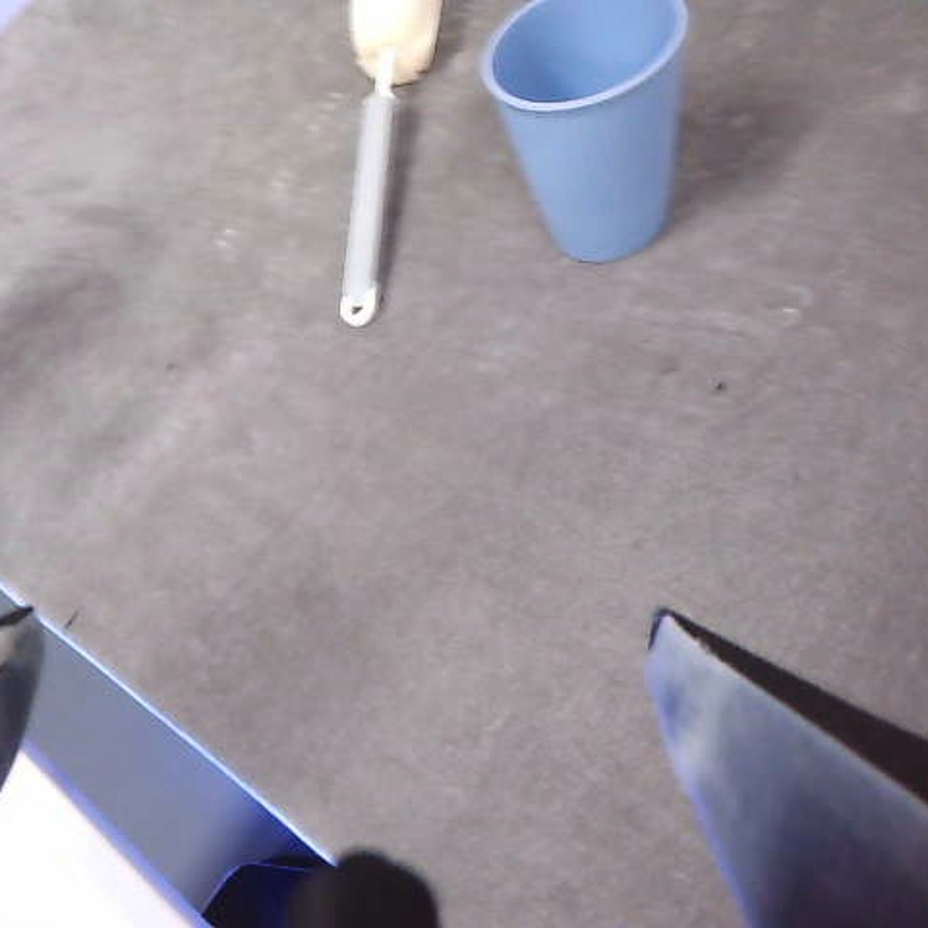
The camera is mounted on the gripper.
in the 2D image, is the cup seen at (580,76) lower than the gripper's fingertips No.
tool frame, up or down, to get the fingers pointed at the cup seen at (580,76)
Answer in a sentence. In the gripper's frame, the vertical direction toward the cup seen at (580,76) is up.
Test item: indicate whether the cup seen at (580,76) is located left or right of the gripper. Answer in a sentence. Compared with the jaws, the cup seen at (580,76) is off to the right.
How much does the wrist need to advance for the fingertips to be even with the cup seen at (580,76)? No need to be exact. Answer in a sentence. Along where the gripper points, the separation between its tips and the cup seen at (580,76) is 13 in.
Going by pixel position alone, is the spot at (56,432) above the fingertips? Yes.
